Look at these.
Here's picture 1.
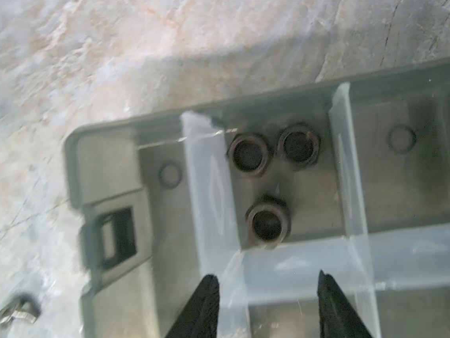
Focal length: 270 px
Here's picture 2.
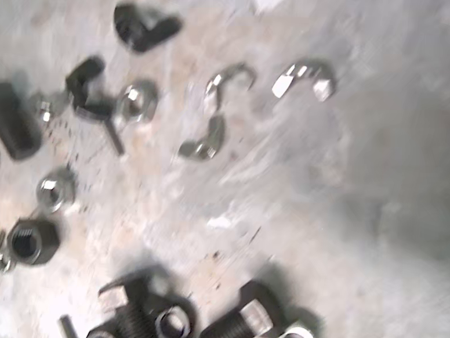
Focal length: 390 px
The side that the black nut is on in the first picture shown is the right.
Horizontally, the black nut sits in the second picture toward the left.
